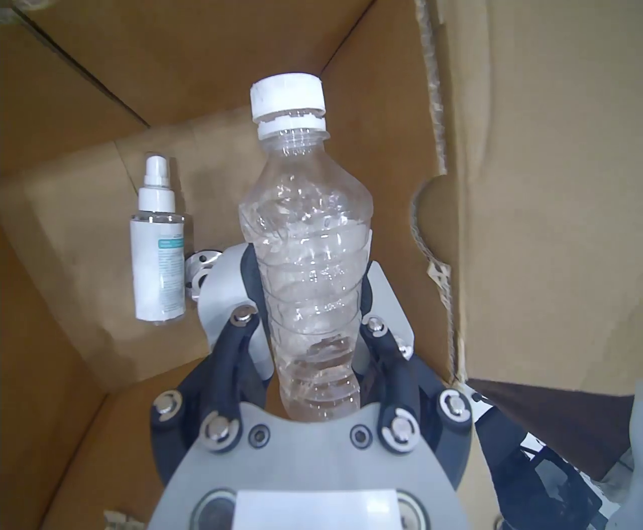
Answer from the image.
Operator: How far back from the lens is the spray bottle @ (157, 251)?
A) 18.8 cm B) 8.8 cm
Robot: A)
Operator: Compare pixel (382, 359) with pixel (262, 281): which one is closer to the camera?
A) pixel (382, 359) B) pixel (262, 281)
Robot: A)
Operator: From the camera's point of view, which is nearer: pixel (202, 340) or pixel (423, 498)?
A) pixel (202, 340) B) pixel (423, 498)
Robot: B)
Operator: the depth at pixel (113, 174)?
A) 19.4 cm B) 10.3 cm
Robot: A)
Operator: At what distance from the camera does pixel (331, 298) appear?
A) 7.4 cm B) 11.0 cm
Robot: B)
Operator: How far back from the lens is pixel (99, 435)?
A) 20.4 cm B) 35.9 cm
Robot: A)
Operator: How much is the distance from the spray bottle @ (157, 251) to pixel (113, 174)?
A) 8.0 cm B) 12.8 cm
Robot: A)
